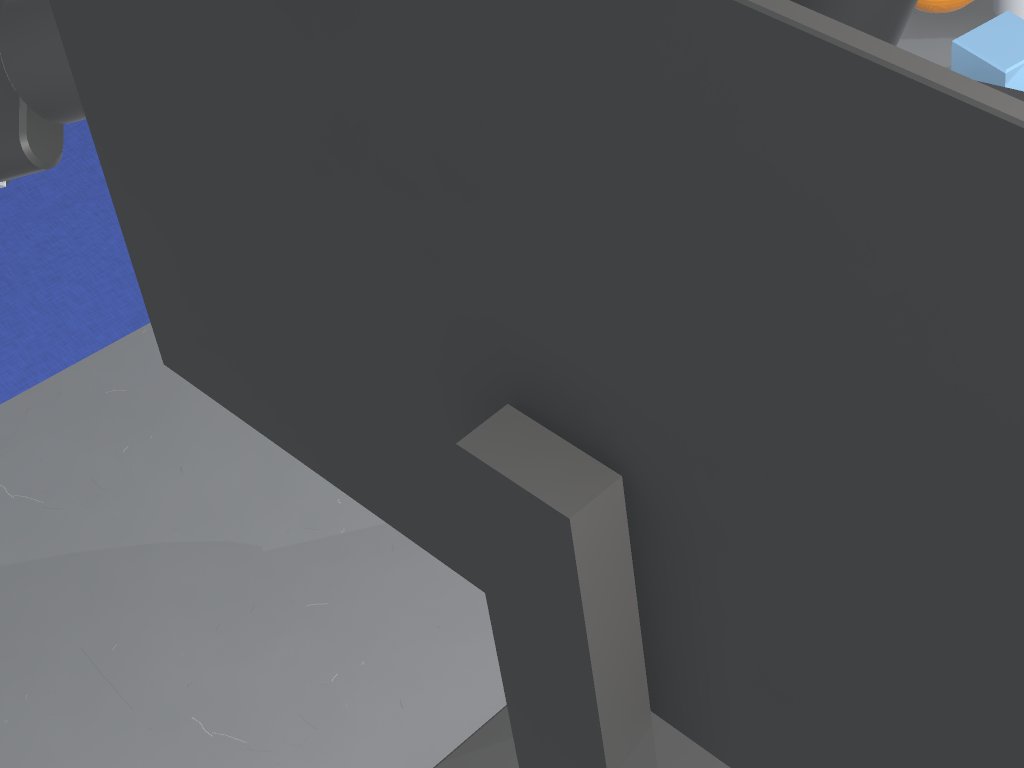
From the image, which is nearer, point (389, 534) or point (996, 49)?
point (389, 534)

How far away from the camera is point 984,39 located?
1270 millimetres

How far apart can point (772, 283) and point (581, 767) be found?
28.7 centimetres

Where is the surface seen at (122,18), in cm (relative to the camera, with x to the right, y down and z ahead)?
(-14.6, -13.7, 81.4)

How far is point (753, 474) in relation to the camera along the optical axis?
0.665 meters

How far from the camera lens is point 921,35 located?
135.6 cm

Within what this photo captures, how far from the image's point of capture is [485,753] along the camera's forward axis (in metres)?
0.983

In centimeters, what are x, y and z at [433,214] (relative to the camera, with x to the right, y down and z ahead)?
(-2.6, -5.6, 72.1)

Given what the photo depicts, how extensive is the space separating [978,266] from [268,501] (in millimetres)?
650

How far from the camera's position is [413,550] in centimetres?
109.2

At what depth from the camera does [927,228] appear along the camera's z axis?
21.19 inches

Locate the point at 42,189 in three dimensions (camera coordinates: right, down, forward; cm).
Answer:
(-56.5, -23.4, 261.1)

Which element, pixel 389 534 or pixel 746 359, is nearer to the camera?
pixel 746 359

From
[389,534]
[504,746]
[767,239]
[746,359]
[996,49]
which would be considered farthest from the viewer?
[996,49]

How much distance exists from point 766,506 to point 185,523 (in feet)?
1.704

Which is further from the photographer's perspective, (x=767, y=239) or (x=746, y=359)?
(x=746, y=359)

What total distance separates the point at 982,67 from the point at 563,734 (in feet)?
1.971

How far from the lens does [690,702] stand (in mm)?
786

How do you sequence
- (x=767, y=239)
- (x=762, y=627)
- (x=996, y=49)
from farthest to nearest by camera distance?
(x=996, y=49) → (x=762, y=627) → (x=767, y=239)

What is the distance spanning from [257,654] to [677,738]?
0.215 metres

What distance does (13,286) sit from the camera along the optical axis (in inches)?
97.78

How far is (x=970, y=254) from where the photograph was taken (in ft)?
1.744

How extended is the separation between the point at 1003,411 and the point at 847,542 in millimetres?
102
